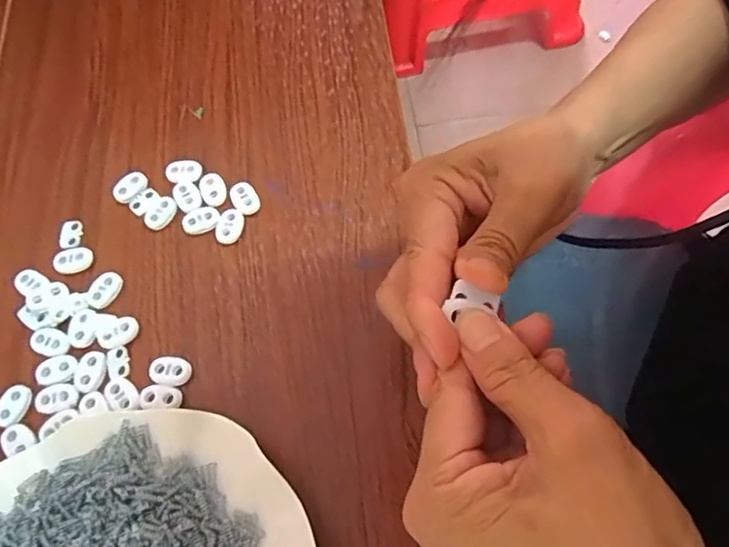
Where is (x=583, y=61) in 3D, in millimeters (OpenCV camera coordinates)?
(408, -395, 1073)

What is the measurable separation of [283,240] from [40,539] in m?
0.192

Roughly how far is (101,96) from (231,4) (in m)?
0.120

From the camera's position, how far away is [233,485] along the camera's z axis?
0.899ft

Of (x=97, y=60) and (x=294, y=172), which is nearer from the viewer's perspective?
(x=294, y=172)

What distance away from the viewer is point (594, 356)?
1.394 feet

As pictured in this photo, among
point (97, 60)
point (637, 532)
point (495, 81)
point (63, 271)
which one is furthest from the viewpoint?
point (495, 81)

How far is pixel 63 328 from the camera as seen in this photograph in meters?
0.327

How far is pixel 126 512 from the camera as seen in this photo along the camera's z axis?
0.269 m

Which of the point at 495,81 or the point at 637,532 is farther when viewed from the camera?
the point at 495,81

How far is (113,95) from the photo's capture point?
1.328 feet

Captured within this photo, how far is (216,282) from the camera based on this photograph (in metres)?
0.338

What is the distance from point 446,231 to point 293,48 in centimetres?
25.1

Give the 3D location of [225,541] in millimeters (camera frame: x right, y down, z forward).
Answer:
(-64, 123, 265)

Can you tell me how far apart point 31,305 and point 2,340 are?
28mm

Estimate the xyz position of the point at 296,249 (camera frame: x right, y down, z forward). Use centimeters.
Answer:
(-4.1, -1.4, 34.3)

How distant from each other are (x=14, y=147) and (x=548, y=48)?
93.6 cm

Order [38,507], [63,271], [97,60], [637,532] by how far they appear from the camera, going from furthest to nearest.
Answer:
[97,60]
[63,271]
[38,507]
[637,532]

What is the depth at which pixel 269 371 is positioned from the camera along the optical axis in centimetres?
31.0

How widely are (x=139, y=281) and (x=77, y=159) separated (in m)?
0.109

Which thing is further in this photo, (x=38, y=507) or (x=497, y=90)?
(x=497, y=90)

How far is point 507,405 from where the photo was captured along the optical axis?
185mm

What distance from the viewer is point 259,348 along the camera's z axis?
316 mm
